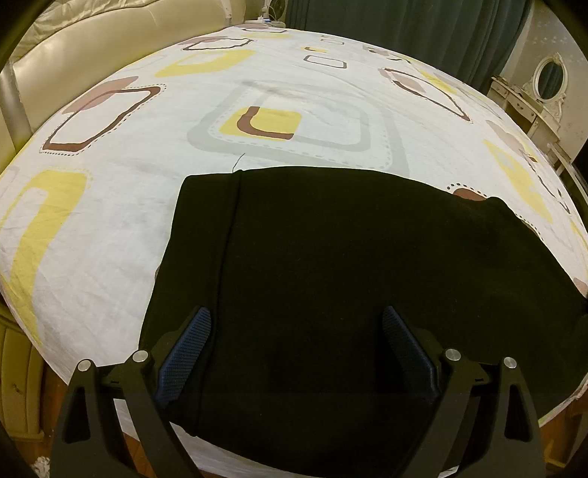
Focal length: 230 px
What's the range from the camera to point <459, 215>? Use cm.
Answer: I'd say 15.2 cm.
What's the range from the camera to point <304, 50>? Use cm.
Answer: I'd say 50.7 cm.
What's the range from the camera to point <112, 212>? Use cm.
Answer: I'd say 14.8 cm.
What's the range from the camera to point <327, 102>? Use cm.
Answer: I'd say 27.8 cm.
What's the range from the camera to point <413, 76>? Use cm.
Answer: I'd say 53.3 cm.
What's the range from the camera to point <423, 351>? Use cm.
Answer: I'd say 6.7 cm.
